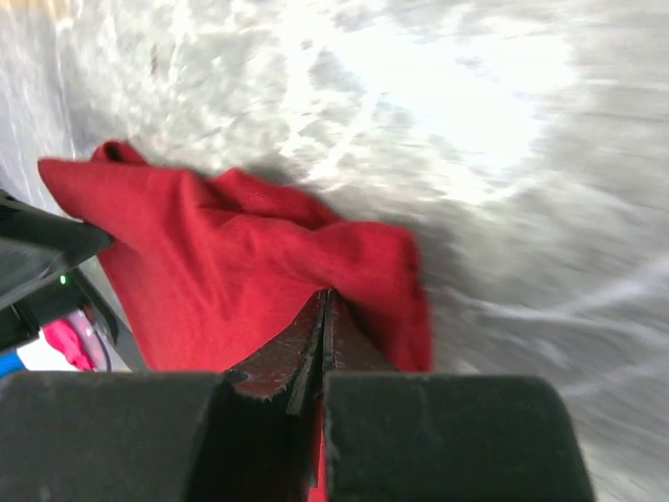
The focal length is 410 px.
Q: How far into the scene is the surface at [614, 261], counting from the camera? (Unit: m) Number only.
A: 0.091
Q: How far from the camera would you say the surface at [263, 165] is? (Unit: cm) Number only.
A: 16.4
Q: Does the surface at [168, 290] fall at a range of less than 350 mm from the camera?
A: Yes
